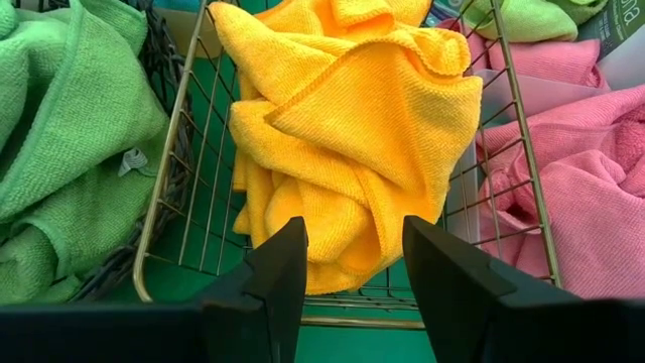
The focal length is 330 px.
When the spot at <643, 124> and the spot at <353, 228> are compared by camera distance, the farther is the spot at <643, 124>.
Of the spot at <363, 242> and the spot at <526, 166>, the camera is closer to the spot at <363, 242>.
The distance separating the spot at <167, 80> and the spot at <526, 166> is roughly 30.5 cm.
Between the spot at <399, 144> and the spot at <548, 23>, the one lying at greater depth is the spot at <548, 23>.
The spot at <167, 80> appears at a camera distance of 25.8 cm.
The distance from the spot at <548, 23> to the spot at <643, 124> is 12.5 cm.
